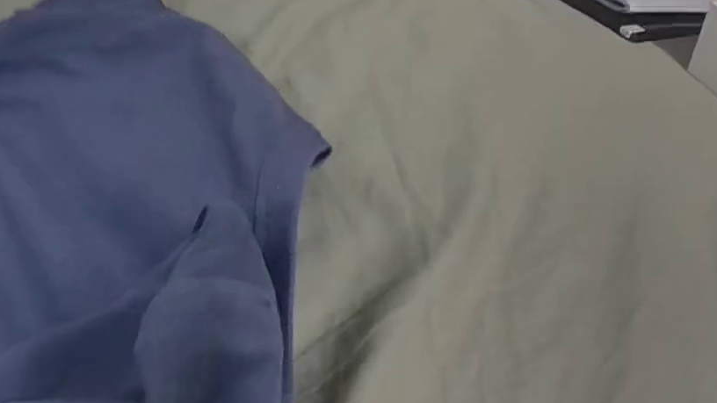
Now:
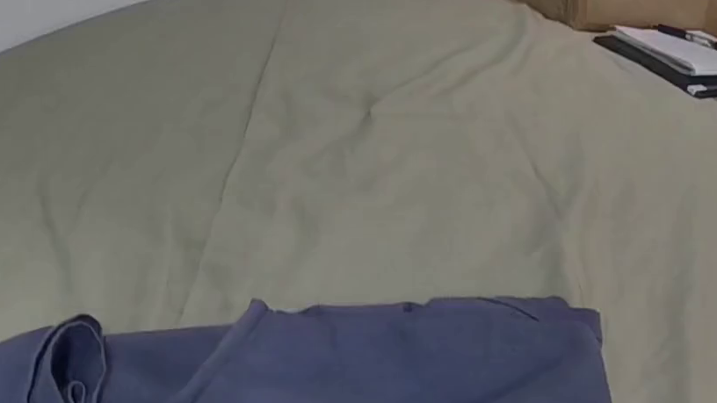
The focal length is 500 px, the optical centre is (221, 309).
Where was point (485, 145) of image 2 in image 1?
[330, 130]
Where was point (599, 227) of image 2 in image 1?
[495, 265]
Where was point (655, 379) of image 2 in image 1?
out of view
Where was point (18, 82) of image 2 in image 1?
out of view
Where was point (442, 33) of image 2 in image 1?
out of view
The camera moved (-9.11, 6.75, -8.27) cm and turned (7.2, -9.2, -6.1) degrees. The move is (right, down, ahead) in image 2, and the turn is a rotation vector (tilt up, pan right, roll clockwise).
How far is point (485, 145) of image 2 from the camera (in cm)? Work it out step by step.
Same point in image 1: (330, 130)
Lens distortion: too large to triangulate
Depth ≈ 32.3 cm
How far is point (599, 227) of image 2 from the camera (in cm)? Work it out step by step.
Same point in image 1: (495, 265)
Lens distortion: too large to triangulate
Depth ≈ 24.8 cm
